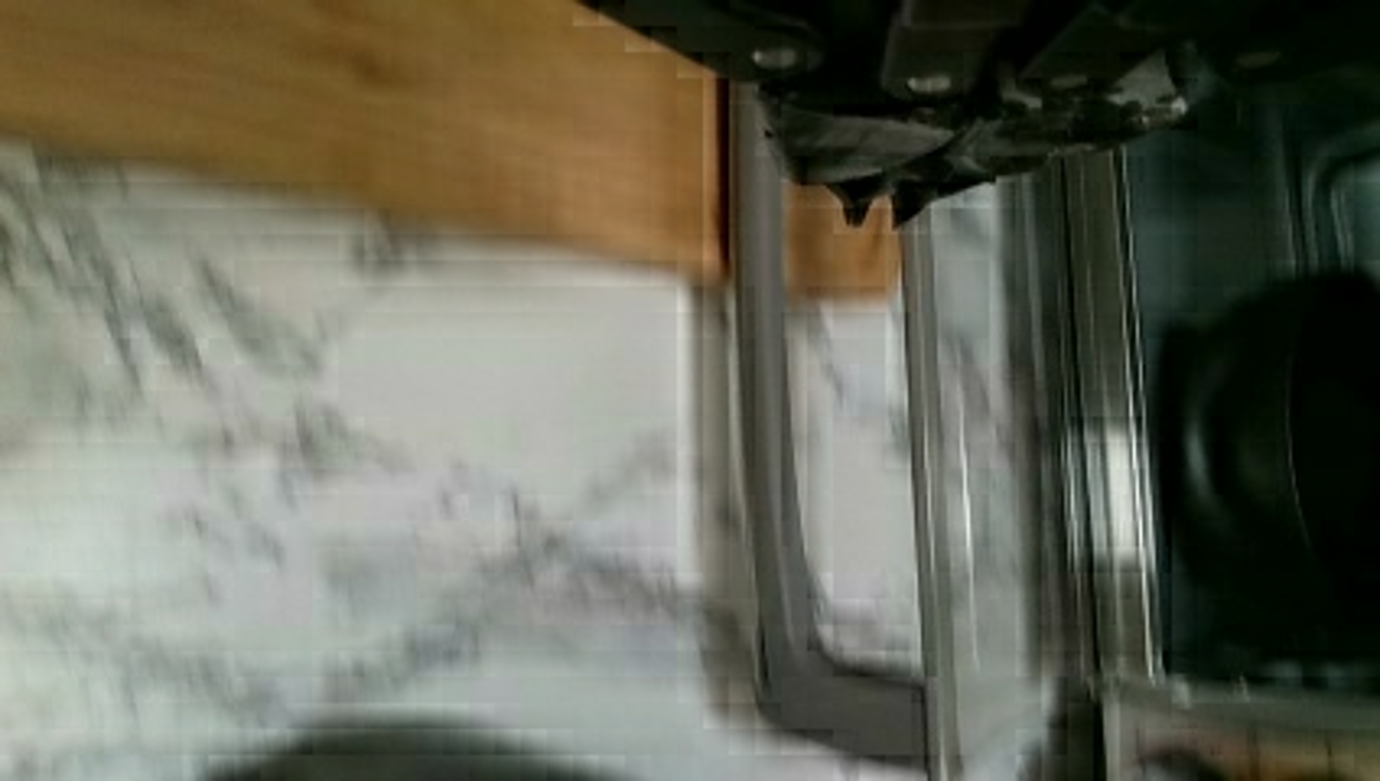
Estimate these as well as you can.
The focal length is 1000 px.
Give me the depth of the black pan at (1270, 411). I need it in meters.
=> 0.412m.
